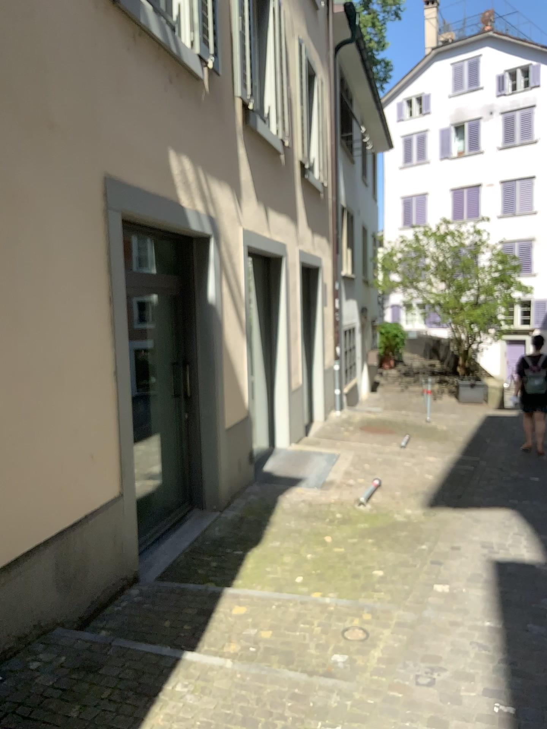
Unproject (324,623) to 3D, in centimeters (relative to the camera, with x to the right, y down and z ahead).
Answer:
(27, 140, 330)

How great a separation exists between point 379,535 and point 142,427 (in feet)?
6.77

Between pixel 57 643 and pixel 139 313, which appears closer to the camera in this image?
pixel 57 643

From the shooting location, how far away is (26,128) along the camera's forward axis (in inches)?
115

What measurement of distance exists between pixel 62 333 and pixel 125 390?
78cm

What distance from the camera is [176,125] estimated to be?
15.3 feet

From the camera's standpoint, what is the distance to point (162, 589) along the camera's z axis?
3.86 meters

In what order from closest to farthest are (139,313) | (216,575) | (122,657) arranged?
1. (122,657)
2. (216,575)
3. (139,313)

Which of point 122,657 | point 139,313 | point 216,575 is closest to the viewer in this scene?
point 122,657

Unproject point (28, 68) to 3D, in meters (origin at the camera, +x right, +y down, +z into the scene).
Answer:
(-1.18, -1.41, 2.94)

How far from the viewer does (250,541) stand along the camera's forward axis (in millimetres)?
4816

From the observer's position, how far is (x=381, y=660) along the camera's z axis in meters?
2.90

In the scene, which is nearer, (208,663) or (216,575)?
(208,663)

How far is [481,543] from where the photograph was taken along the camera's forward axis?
181 inches

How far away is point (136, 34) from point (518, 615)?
4.26 meters

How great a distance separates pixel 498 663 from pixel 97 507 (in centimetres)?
224

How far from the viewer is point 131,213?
13.1 feet

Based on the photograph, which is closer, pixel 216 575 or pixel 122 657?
pixel 122 657

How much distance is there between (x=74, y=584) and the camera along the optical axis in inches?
128

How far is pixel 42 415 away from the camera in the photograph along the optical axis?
3.05 metres

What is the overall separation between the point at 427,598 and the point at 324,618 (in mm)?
668

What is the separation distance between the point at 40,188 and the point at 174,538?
9.62ft

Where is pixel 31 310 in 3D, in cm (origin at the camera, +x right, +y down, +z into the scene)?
(-117, -25, 296)
